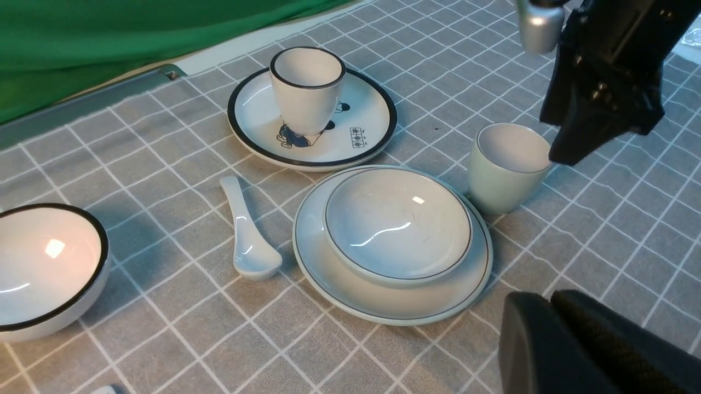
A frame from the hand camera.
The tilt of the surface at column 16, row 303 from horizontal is 20 deg.
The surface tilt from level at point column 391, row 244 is 16 deg.
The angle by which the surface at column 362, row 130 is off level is 8 deg.
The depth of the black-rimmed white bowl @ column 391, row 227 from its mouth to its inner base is 3 centimeters.
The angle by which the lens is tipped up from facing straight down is 43 deg.
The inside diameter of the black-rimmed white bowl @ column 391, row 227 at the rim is 12 centimeters.
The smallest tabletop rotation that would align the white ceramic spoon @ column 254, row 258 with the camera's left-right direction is 61 deg.
